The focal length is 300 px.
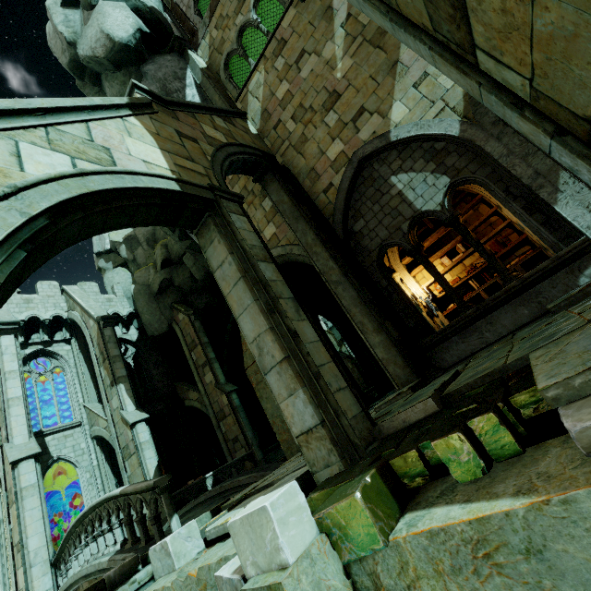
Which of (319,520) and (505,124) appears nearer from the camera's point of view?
(319,520)

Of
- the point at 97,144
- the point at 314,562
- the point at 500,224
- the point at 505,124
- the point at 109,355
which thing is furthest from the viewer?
the point at 109,355

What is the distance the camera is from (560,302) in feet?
14.8

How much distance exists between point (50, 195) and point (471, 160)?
7.18 metres

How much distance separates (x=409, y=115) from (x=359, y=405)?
21.9ft

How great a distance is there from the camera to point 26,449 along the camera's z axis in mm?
11578

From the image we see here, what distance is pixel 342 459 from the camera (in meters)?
3.41

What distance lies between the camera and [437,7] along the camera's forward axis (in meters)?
2.81

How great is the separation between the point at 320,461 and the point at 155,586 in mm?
3229

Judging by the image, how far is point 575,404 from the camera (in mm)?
1864

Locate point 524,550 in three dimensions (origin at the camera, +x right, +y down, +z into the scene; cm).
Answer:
(121, 136, 157)

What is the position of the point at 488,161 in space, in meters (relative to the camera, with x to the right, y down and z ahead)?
(3.90, -2.72, 5.98)

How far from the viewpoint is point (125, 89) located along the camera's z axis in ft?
36.6

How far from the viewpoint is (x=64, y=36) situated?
11.2 metres

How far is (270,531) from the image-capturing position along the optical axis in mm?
2143

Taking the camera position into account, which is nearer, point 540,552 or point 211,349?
point 540,552

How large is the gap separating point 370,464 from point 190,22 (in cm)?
1729

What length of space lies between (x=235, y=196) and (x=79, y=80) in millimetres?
12822

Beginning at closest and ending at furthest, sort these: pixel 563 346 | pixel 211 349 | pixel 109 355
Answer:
pixel 563 346 → pixel 109 355 → pixel 211 349

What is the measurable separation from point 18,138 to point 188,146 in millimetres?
3042

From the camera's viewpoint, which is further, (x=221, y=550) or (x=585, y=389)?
(x=221, y=550)

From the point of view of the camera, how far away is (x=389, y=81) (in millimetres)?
7227

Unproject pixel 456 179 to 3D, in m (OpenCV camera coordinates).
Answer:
(3.41, -2.45, 6.26)
